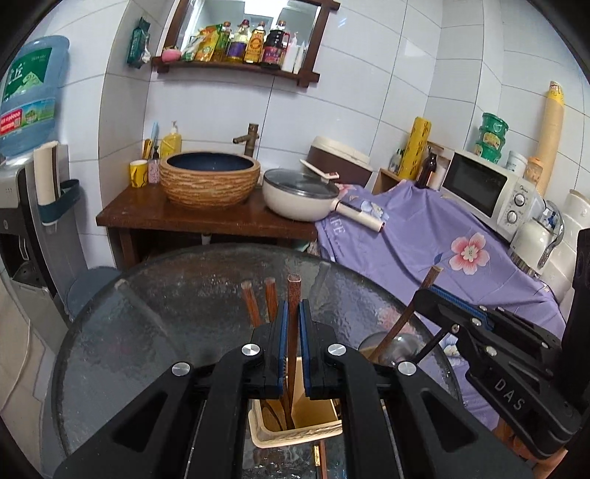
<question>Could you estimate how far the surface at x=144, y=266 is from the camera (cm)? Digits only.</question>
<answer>43.5</answer>
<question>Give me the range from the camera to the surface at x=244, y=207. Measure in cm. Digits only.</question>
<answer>78.9</answer>
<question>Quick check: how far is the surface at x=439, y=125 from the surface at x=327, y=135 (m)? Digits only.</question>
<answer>0.650</answer>
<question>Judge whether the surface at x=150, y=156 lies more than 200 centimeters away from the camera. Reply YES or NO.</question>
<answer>NO</answer>
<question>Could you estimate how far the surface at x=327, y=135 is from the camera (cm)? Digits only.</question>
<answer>102.5</answer>
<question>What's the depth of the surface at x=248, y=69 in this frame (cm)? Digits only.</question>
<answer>72.9</answer>
